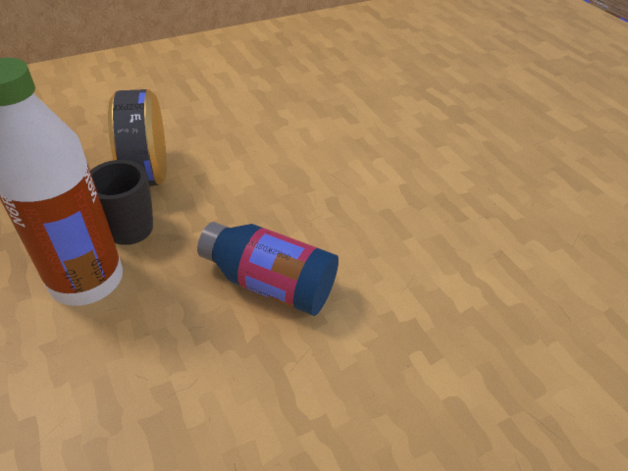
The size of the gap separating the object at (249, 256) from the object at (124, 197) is 5.7 cm.
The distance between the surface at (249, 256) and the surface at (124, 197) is 11.0 cm.
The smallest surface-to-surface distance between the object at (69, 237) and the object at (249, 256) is 6.2 cm.
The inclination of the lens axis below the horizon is 46 deg.
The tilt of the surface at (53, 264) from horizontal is 90 deg.
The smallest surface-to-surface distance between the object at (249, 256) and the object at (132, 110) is 8.0 cm.
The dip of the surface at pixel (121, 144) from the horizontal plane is 60 deg.
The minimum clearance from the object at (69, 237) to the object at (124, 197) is 0.6 cm.
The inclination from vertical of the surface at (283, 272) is 47 deg.
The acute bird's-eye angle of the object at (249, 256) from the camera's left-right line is 25 deg.
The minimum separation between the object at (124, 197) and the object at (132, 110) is 0.4 cm.
